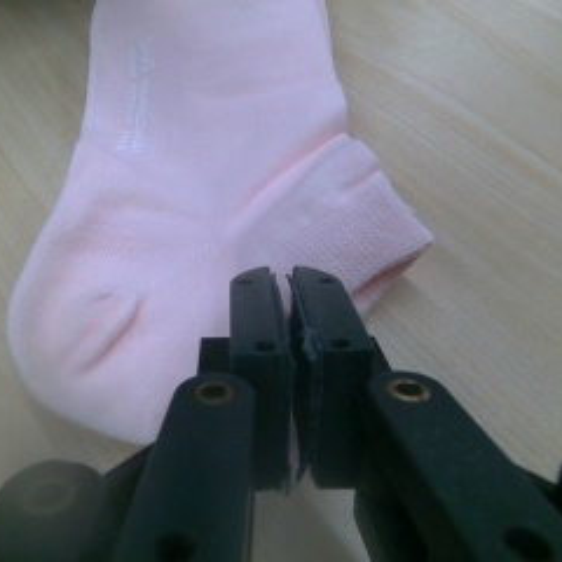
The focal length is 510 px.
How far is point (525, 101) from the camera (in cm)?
15.9
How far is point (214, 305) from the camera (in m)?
0.110
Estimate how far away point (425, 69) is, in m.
0.170
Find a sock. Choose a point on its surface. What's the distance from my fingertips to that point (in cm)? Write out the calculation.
Where the fingertips would meet: pixel (278, 310), depth ≈ 11.2 cm
Sock: pixel (225, 183), depth ≈ 13.5 cm
Forward = object depth − fingertip depth = 13.5 − 11.2 = 2.3 cm
Right of the fingertips ≈ -1.2 cm
Down from the fingertips ≈ -3.2 cm
Total distance = √(forward² + right² + down²) = √(2.3² + (-1.2)² + (-3.2)²) = 4.1 cm
